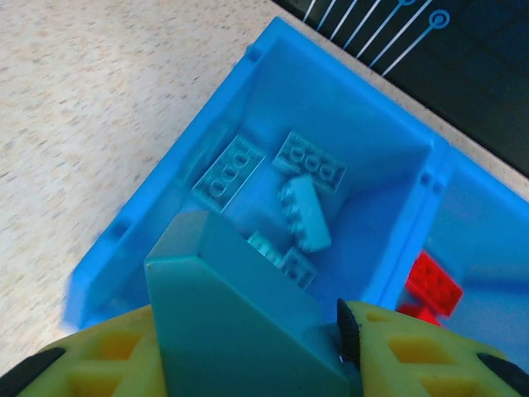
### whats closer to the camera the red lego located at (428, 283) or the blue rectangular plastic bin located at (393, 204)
the blue rectangular plastic bin

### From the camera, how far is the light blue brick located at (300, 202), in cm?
roughly 27.6 cm

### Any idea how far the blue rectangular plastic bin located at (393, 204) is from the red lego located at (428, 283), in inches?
roughly 4.9 in

